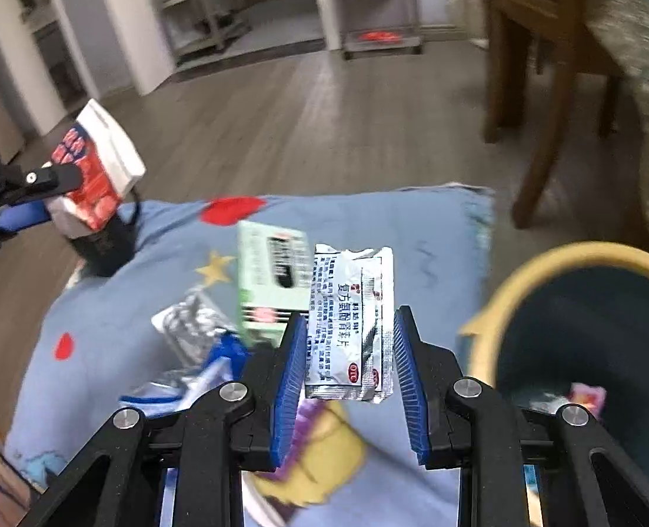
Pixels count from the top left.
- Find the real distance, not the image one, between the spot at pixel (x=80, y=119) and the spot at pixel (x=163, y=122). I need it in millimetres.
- 1376 millimetres or so.
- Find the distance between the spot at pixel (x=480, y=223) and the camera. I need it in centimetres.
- Maybe 40.1 centimetres.
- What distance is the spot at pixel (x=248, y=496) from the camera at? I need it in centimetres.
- 23.5 centimetres.
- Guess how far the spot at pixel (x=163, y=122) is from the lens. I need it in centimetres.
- Approximately 137.0 centimetres.
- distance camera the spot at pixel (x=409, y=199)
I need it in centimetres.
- Roughly 39.5 centimetres.
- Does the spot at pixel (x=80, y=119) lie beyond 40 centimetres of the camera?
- No.
